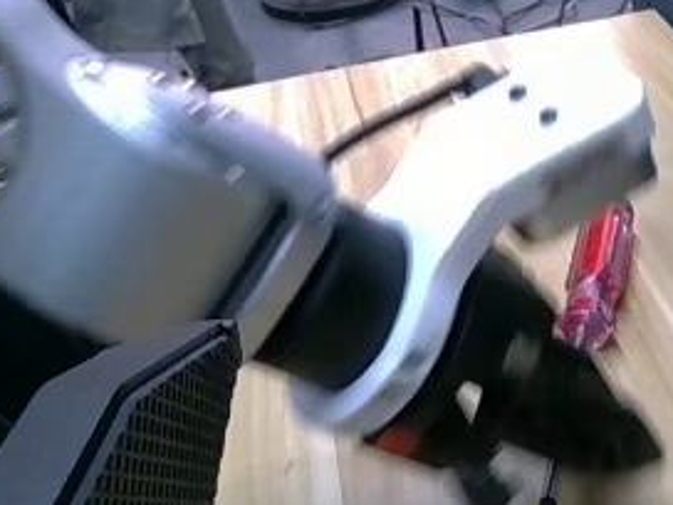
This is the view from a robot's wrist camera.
The point at (x=332, y=394) — depth, in centimetres?
Answer:
24
The point at (x=162, y=236) — depth, in centimetres?
Answer:
21
The point at (x=167, y=159) — depth, in centimetres?
Answer:
20
The point at (x=404, y=258) — depth, in centimetres?
Answer:
24
The point at (x=53, y=77) — depth, in centimetres?
Answer:
20
